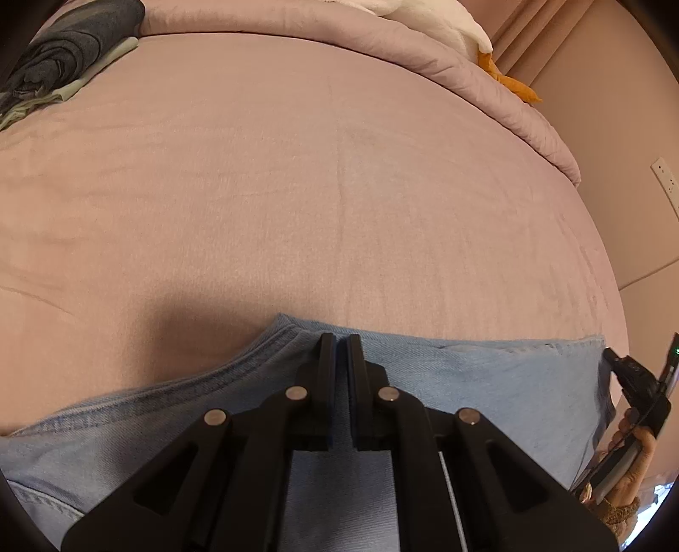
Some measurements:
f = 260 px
- pixel of the pink bed: (339, 191)
- the surface at (352, 210) camera depth: 15.9 cm.
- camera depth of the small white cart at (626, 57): Small white cart not visible.
- camera-nearest of the surface at (488, 380) and the surface at (411, 65): The surface at (488, 380).
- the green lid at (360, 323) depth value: Can't see any green lid.
